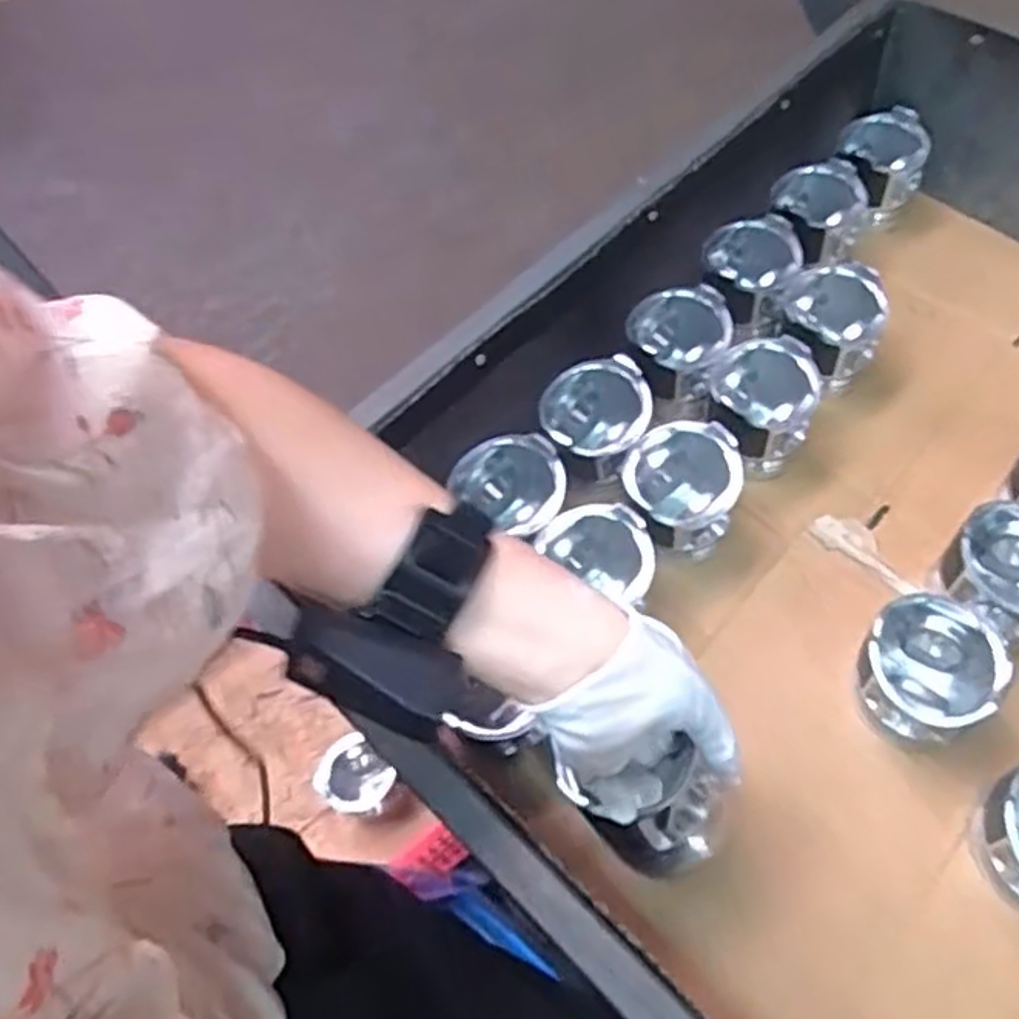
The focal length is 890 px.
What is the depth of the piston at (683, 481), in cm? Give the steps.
Edge pixels: (686, 420), (686, 555)
Physical span ≈ 10.1 cm
Span in the image = 555 − 420 = 135 px
Distance = focal length × physical span ÷ span in the image = 890 × 10.1 ÷ 135 = 66.6 cm
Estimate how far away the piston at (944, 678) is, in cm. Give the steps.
Edge pixels: (856, 668), (1013, 668)
Physical span ≈ 10.4 cm
Span in the image = 1013 − 856 = 157 px
Distance = focal length × physical span ÷ span in the image = 890 × 10.4 ÷ 157 = 59.0 cm
